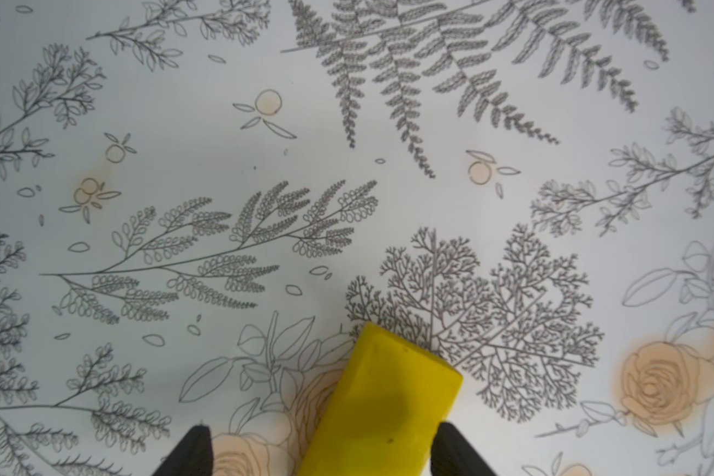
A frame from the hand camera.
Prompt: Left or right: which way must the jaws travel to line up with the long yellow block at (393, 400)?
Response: right

